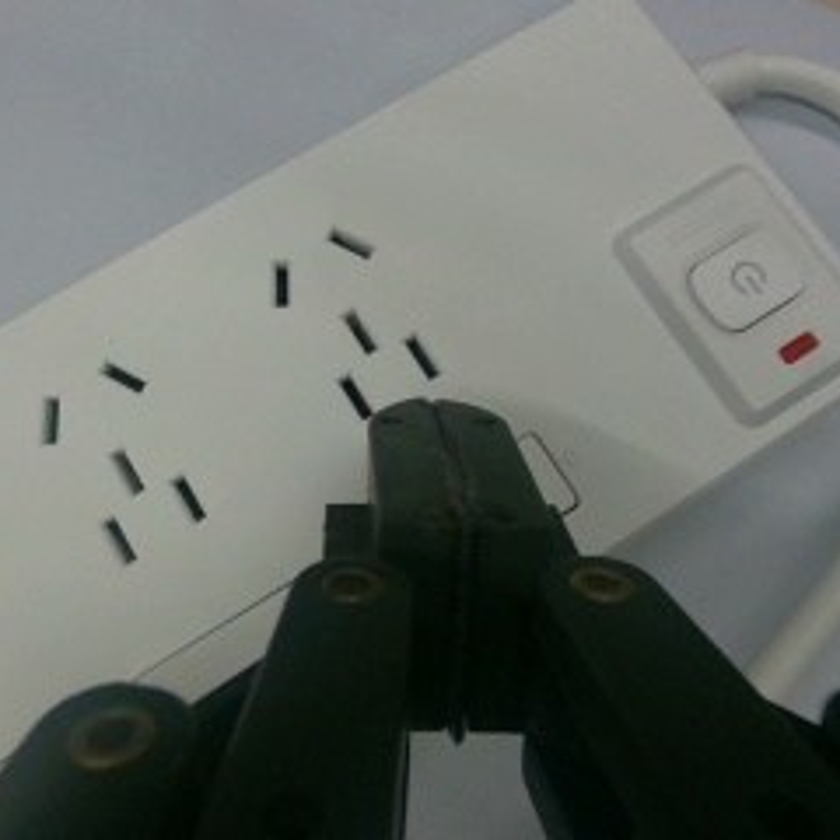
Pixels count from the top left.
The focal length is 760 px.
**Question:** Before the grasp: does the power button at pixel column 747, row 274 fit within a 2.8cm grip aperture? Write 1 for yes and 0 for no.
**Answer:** 1

